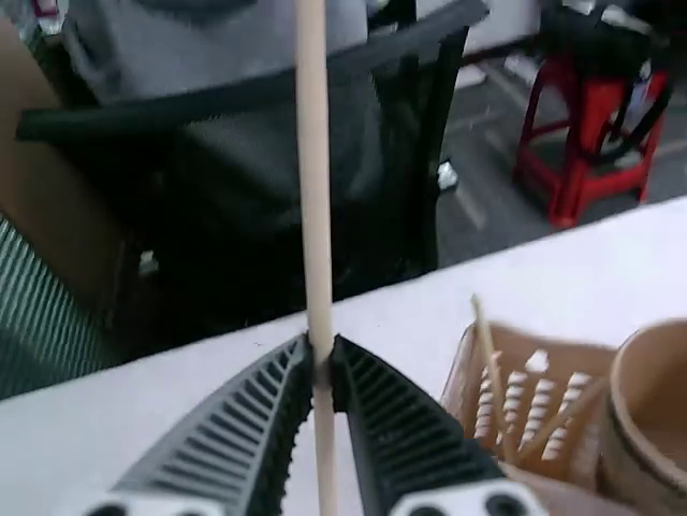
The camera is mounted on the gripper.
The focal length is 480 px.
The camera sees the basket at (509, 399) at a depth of 30 centimetres.
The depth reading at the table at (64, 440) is 44 centimetres.
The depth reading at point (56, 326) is 101 centimetres.
